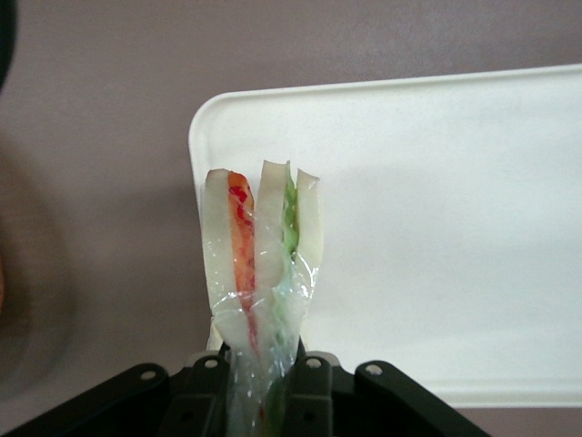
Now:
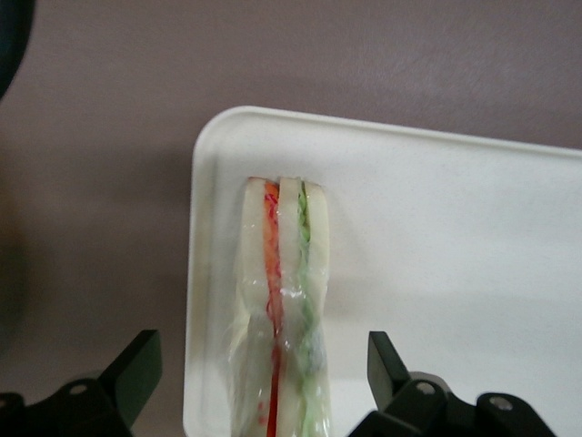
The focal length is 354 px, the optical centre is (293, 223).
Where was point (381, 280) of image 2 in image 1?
[367, 220]
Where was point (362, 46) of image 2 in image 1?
[308, 25]
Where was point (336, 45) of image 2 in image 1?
[286, 28]
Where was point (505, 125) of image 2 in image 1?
[442, 64]
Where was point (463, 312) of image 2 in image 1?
[445, 235]
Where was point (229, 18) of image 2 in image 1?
[196, 26]
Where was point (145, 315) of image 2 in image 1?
[176, 291]
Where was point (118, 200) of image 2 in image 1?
[136, 196]
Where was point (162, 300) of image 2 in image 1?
[187, 276]
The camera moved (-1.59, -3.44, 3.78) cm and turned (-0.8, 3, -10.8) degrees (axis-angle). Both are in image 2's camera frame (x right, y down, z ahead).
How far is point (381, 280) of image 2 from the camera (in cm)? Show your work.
Same point in image 1: (367, 220)
Lens distortion: small
With the camera's turn undone = (367, 220) rotated by (0.8, -3, 10.8) degrees = (348, 227)
Shift in y = 227 - 280 = -53 px
Pixels from centre = 227 - 223 = 4 px
Depth = (focal length * move down - pixels from centre * move ahead) / shift = (354 * (-3.44) - 4 * 3.78) / (-53) = (-1217.76 - 15.12) / (-53) = -1232.88 / (-53) = 23.3 cm
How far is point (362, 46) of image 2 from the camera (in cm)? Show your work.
Same point in image 1: (308, 25)
Lens distortion: small
With the camera's turn undone = (308, 25) rotated by (0.8, -3, 10.8) degrees = (327, 24)
Shift in x = 327 - 362 = -35 px
Pixels from centre = 327 - 293 = 34 px
Depth = (focal length * move right - pixels from centre * move ahead) / shift = (354 * (-1.59) - 34 * 3.78) / (-35) = (-562.86 - 128.52) / (-35) = -691.38 / (-35) = 19.8 cm
